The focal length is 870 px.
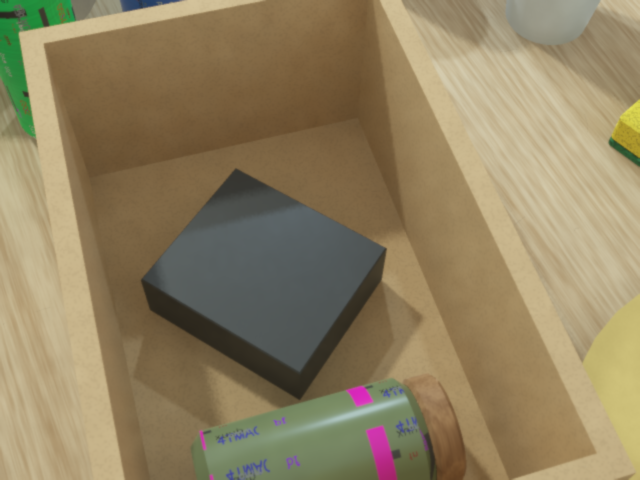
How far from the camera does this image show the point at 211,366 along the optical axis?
482 millimetres

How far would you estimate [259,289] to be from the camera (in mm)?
467

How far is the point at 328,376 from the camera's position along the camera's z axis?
48.0 centimetres

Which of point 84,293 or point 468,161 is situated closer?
point 84,293

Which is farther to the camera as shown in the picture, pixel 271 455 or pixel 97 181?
pixel 97 181

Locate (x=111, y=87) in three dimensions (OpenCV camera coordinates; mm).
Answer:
(-117, -86, 489)

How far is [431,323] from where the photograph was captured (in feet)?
1.64

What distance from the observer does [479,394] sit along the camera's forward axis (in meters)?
0.47

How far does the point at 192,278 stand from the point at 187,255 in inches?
0.59

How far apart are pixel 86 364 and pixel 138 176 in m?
0.21

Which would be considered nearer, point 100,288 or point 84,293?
point 84,293

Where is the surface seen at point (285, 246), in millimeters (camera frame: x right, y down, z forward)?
(-19, 4, 481)

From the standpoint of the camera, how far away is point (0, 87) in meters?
0.59

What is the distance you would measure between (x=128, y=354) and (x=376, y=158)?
19.7cm

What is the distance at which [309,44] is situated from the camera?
0.51m

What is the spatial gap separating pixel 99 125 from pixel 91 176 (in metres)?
0.05

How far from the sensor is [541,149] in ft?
1.88

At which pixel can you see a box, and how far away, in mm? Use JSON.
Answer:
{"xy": [265, 281], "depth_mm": 469}
